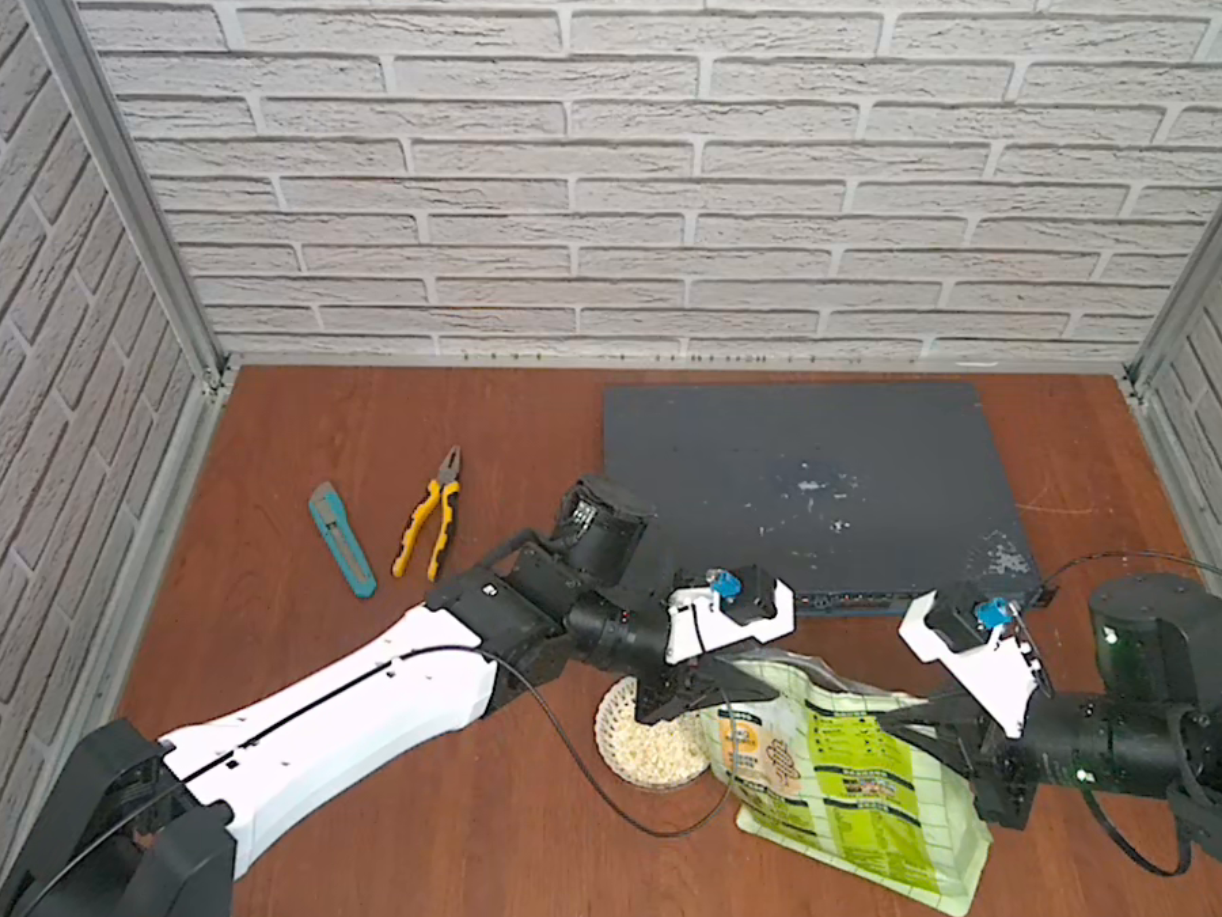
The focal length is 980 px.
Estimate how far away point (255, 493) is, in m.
1.106
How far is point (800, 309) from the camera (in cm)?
121.0
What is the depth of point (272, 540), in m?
1.065
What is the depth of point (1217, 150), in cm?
103.8
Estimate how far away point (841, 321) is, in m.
1.224
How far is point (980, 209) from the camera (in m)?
1.103
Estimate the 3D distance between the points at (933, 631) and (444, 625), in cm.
29.1
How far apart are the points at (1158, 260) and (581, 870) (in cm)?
93.2
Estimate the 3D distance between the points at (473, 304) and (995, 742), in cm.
82.9
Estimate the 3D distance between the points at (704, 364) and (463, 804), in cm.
62.7
